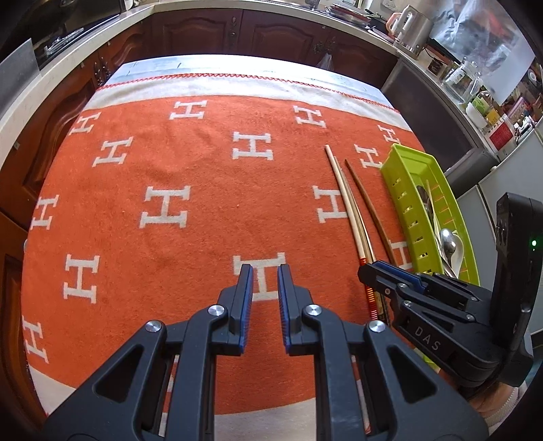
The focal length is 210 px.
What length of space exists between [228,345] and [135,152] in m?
0.225

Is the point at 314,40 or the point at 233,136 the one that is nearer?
the point at 233,136

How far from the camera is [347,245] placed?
0.201 metres

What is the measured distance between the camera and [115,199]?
0.172m

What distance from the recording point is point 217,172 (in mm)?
209

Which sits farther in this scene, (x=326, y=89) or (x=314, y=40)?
(x=314, y=40)

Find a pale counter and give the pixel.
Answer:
[202,4]

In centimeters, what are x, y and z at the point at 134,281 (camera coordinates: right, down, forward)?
(-11.2, 5.7, 14.5)

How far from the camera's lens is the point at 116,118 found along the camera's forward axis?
218 millimetres

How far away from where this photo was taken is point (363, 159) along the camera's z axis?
0.269m

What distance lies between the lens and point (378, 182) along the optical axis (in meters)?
0.255

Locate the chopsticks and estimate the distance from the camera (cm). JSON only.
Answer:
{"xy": [345, 200], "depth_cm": 22.2}

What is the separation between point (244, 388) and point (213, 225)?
0.481 feet

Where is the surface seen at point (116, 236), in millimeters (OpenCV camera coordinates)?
(-139, 22, 157)

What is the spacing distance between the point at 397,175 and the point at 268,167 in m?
0.169

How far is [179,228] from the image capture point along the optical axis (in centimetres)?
17.5

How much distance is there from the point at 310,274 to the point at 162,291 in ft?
0.426

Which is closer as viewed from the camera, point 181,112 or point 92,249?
point 92,249

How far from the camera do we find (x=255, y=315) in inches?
6.13
